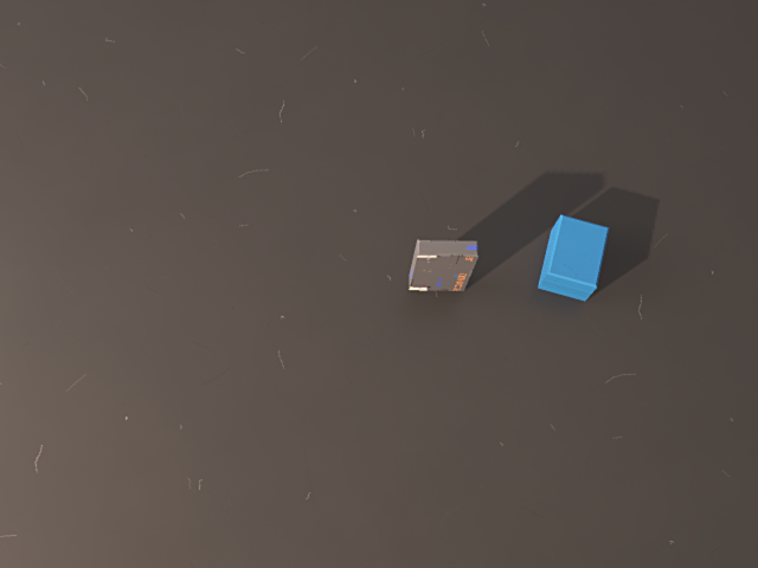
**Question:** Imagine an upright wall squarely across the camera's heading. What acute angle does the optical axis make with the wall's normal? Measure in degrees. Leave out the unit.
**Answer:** 72

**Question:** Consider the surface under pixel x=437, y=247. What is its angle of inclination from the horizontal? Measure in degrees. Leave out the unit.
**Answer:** 2

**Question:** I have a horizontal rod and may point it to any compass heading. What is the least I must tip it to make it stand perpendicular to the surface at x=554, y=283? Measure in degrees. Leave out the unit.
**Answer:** 0

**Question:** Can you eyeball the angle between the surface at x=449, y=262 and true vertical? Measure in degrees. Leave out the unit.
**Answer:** 0

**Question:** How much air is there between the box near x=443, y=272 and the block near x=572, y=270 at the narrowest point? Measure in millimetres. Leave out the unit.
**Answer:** 40

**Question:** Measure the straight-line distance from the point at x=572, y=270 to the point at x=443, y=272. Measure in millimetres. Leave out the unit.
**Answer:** 68

